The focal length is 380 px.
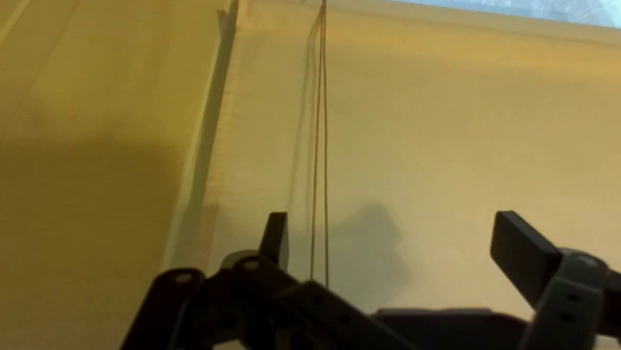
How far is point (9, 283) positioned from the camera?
21.7cm

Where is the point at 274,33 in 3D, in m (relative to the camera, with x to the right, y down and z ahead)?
(-0.029, -0.112, 0.305)

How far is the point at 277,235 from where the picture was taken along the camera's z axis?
13.4 cm

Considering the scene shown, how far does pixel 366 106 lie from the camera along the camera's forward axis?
0.278m

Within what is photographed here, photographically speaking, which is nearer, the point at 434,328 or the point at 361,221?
the point at 434,328

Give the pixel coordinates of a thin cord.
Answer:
(326, 143)

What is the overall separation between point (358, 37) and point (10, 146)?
0.846 ft

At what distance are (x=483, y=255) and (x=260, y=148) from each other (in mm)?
157

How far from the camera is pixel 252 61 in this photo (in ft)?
0.960

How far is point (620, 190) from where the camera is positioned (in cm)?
25.8

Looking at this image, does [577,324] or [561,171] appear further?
[561,171]

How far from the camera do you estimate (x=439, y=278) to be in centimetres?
21.8

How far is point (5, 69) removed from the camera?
29.0cm

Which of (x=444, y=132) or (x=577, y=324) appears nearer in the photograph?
(x=577, y=324)

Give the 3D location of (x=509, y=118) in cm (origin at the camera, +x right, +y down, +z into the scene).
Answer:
(14.8, -4.2, 28.1)

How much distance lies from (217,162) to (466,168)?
167 mm

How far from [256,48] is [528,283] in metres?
0.245

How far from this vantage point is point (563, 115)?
28.5 centimetres
